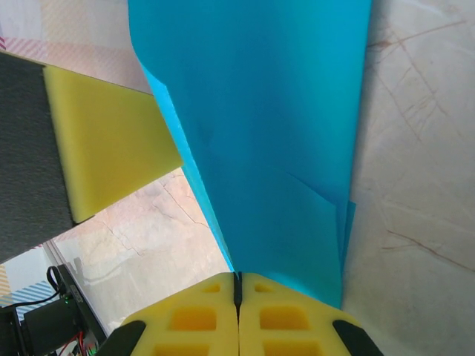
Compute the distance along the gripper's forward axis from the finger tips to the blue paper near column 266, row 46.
0.010 m.
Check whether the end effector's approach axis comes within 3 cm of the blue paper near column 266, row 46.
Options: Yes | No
No
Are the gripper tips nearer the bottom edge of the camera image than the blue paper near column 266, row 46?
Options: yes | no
yes
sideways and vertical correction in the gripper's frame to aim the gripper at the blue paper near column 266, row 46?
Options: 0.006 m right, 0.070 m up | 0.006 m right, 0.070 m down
0.006 m right, 0.070 m up
